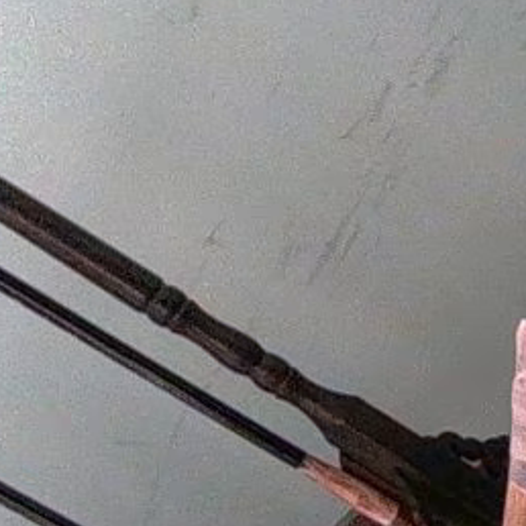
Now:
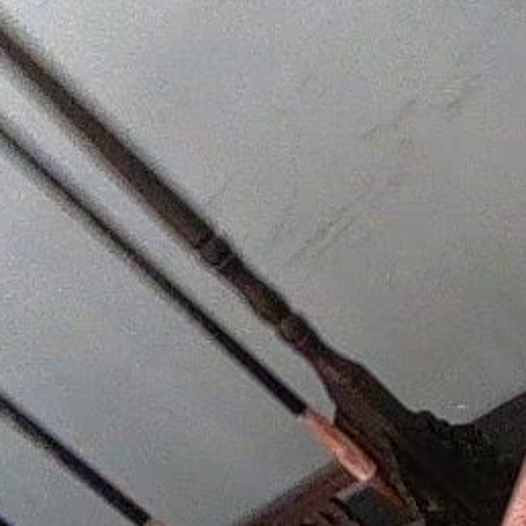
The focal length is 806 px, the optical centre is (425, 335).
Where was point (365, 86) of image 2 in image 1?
[335, 81]
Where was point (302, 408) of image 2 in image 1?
[301, 459]
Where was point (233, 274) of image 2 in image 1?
[188, 328]
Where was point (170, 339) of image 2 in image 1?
[212, 384]
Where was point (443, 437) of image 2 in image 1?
[472, 457]
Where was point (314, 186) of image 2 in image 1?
[311, 199]
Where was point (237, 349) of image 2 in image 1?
[214, 407]
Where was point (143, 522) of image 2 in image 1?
out of view
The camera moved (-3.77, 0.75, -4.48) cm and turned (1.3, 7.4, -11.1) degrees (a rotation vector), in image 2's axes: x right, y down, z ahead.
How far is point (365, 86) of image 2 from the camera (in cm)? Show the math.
Same point in image 1: (335, 81)
Lens distortion: small
Corrected for the turn = (335, 81) rotated by (-1.3, -7.4, 11.1) degrees = (279, 73)
Parallax in x = 279 - 365 = -86 px
Pixels from centre = 279 - 425 = -146 px
Depth = (focal length * move right - pixels from centre * move ahead) / parallax = (806 * (-3.77) - (-146) * (-4.48)) / (-86) = (-3038.62 - 654.08) / (-86) = -3692.7 / (-86) = 42.9 cm
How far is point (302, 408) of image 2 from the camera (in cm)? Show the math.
Same point in image 1: (301, 459)
Lens distortion: small
Corrected for the turn = (301, 459) rotated by (-1.3, -7.4, 11.1) degrees = (167, 444)
Parallax in x = 167 - 302 = -135 px
Pixels from centre = 167 - 425 = -258 px
Depth = (focal length * move right - pixels from centre * move ahead) / parallax = (806 * (-3.77) - (-258) * (-4.48)) / (-135) = (-3038.62 - 1155.84) / (-135) = -4194.46 / (-135) = 31.1 cm
